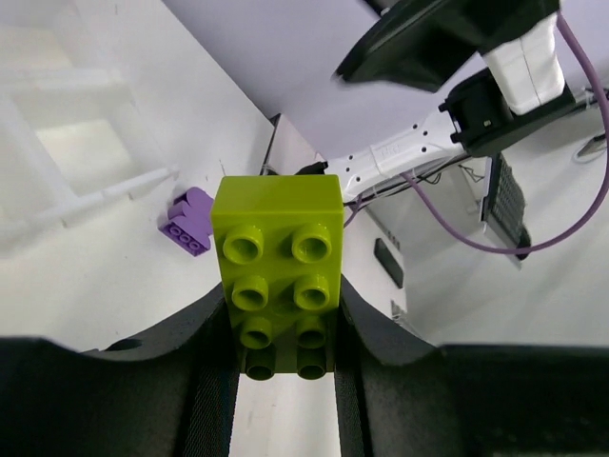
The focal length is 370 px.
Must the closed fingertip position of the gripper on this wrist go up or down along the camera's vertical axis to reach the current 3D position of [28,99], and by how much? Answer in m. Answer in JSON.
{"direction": "up", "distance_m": 0.137}

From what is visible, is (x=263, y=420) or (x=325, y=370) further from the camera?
(x=263, y=420)

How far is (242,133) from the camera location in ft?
2.313

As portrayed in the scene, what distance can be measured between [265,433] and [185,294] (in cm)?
21.8

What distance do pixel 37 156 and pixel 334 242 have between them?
12.68 inches

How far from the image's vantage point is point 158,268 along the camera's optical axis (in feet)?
1.496

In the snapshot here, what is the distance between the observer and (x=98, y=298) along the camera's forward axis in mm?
385

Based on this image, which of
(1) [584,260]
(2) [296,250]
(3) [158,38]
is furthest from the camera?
(1) [584,260]

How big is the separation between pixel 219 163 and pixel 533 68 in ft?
1.477

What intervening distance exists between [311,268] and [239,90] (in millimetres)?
730

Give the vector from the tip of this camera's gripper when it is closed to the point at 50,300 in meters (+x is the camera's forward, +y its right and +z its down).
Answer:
(0.200, -0.233, 0.048)

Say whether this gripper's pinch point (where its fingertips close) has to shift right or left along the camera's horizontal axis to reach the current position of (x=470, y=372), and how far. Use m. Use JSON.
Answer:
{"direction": "right", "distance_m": 0.021}

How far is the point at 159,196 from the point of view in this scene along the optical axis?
19.54 inches

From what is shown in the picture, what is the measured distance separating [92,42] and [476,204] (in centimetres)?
86.1

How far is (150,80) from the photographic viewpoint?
1.838 feet

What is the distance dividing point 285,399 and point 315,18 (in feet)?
2.150

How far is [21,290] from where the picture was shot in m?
0.333

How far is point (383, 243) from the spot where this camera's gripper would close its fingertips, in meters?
0.944

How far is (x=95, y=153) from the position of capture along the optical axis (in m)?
0.442

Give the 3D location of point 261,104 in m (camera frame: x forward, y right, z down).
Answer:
(0.825, -0.093, -0.281)

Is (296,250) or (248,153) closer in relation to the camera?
(296,250)

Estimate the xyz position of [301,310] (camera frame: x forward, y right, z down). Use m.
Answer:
(0.106, -0.001, 0.023)

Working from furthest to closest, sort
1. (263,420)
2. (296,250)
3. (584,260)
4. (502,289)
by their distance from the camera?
(502,289) > (584,260) > (263,420) > (296,250)

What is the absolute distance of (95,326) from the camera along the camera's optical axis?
37.3 centimetres

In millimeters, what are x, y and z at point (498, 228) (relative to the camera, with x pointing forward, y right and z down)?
(769, 405, -6)

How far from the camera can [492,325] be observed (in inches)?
60.69

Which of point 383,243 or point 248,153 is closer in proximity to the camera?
point 248,153
